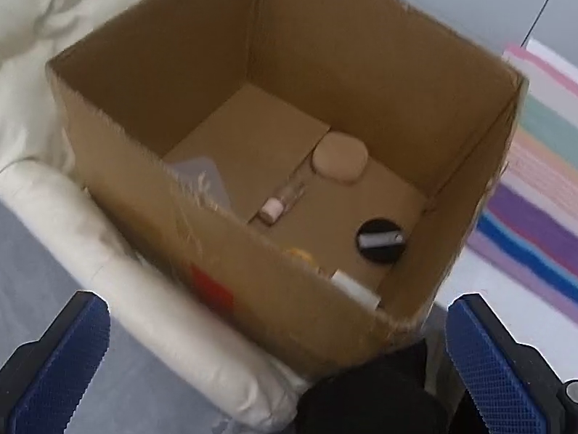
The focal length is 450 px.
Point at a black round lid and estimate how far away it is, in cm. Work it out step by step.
Location: (379, 240)
Opposite edges: (373, 263), (388, 220)
Apparent size = sqrt((388 - 373)^2 + (263 - 220)^2) = 46 px
Real size ≈ 5.1 cm
Depth = focal length * real size / apparent size = 450 * 5.1 / 46 = 49.9 cm
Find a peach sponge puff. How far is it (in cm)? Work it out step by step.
Location: (338, 158)
Opposite edges: (314, 148), (365, 167)
Apparent size = sqrt((365 - 314)^2 + (167 - 148)^2) = 54 px
Real size ≈ 6.5 cm
Depth = focal length * real size / apparent size = 450 * 6.5 / 54 = 54.2 cm
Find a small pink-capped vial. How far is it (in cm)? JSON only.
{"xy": [274, 207], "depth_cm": 47.2}
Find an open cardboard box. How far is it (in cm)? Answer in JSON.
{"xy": [461, 150], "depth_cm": 45.1}
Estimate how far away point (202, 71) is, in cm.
47.9
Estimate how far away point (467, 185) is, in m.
0.356
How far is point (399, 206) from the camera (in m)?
0.513
